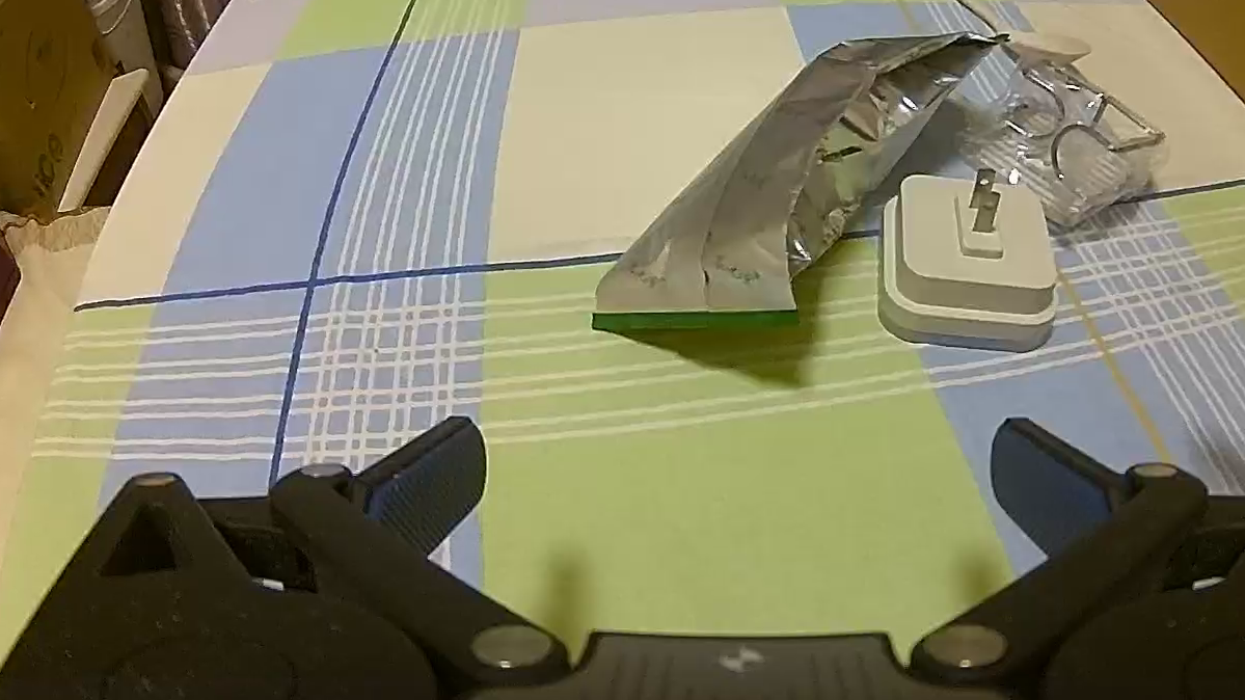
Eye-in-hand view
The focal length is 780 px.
**Question:** Looking at the gripper camera image, is the white charging dock narrower than 4cm? Format: JSON
**Answer:** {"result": false}

**Question:** Give the horizontal direction the white charging dock has to move in to be centred in the image. Format: JSON
**Answer:** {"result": "left"}

**Question:** If the white charging dock at (x=968, y=273) had to go to where the foil pouch at (x=784, y=189) is, what would the move be in the camera's left/right, up/down and forward/back directions? In cm, please. Count left and up and forward as positive. Format: JSON
**Answer:** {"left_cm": 6.1, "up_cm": 2.6, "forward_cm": -1.7}

